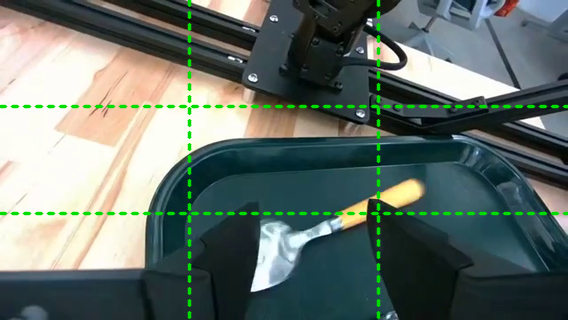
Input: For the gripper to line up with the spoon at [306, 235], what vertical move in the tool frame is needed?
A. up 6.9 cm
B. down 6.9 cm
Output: B
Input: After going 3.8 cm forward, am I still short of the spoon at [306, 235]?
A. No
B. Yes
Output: B
